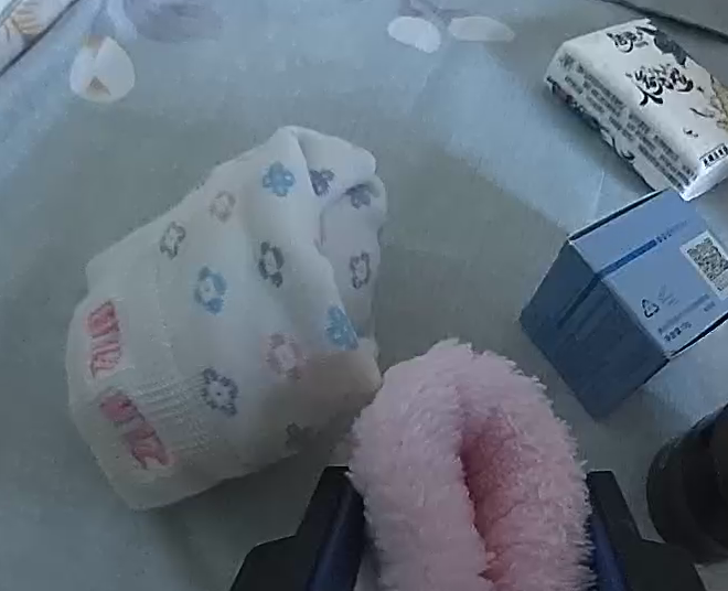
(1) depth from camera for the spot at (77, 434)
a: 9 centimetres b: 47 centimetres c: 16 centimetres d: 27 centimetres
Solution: c
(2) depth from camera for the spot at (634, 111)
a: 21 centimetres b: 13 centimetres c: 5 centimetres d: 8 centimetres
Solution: a
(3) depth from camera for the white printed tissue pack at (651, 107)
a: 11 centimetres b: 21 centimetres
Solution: b
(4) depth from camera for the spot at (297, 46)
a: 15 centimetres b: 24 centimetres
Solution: b
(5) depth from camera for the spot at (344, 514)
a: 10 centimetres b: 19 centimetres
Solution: a
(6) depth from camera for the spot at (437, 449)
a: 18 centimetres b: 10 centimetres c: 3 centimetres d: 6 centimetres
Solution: b
